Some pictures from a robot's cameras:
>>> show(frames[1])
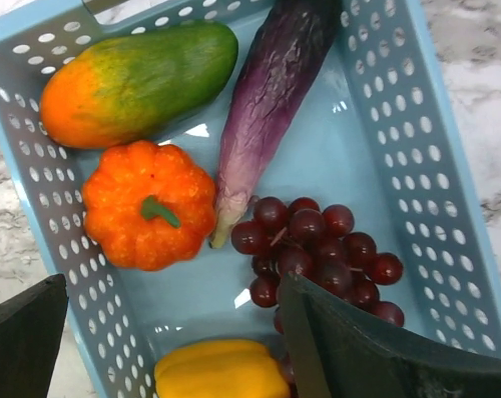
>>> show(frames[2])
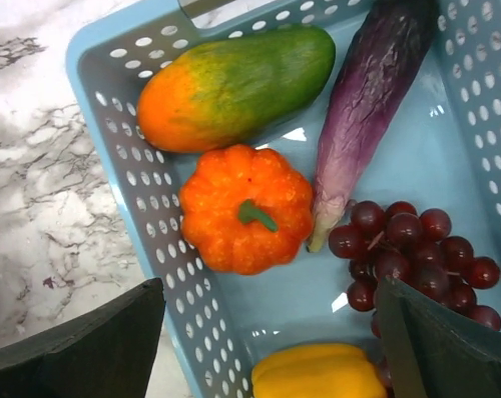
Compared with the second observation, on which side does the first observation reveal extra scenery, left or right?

right

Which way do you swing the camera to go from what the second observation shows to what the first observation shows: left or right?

right

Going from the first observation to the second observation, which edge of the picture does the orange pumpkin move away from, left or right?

left

